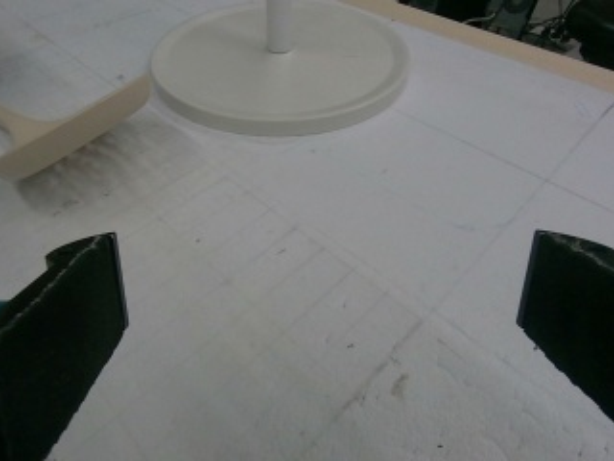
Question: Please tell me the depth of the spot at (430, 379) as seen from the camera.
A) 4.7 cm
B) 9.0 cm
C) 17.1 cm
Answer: C)

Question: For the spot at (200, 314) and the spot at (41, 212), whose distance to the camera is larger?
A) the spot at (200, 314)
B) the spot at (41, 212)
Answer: B)

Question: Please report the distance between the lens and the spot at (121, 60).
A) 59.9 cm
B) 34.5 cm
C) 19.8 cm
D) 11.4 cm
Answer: B)

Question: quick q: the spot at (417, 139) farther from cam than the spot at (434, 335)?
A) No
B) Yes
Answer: B)

